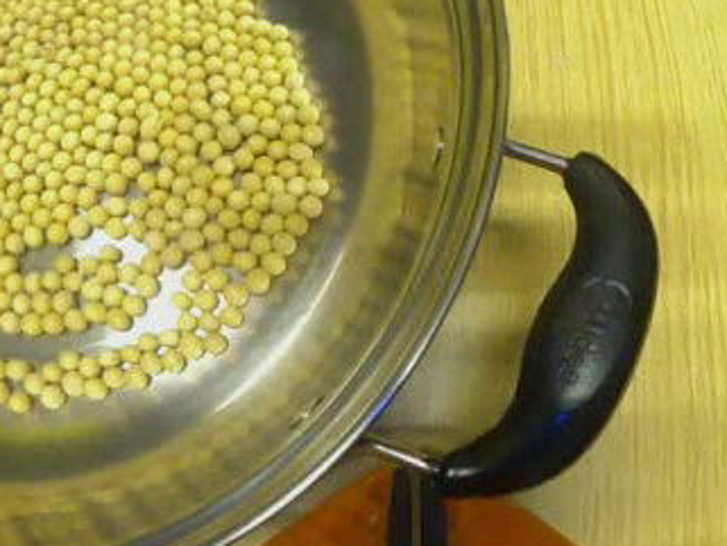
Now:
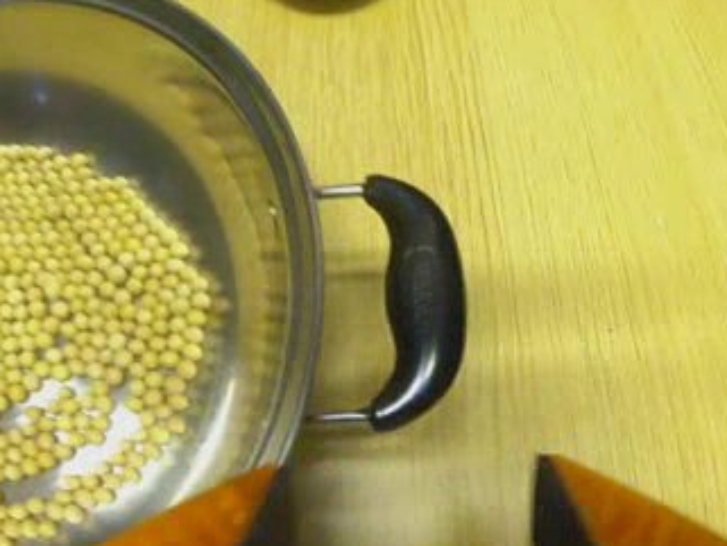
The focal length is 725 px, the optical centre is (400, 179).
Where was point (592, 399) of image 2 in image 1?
out of view
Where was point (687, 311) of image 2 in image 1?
out of view
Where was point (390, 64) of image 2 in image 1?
out of view
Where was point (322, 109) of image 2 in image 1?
out of view
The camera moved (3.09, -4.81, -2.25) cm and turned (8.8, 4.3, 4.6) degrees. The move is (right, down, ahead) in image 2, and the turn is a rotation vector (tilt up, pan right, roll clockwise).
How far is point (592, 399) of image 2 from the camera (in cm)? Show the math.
Same point in image 1: out of view, so can't triangulate
Estimated depth ≈ 22.5 cm
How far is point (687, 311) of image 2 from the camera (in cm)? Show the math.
Same point in image 1: out of view, so can't triangulate
Estimated depth ≈ 24.5 cm
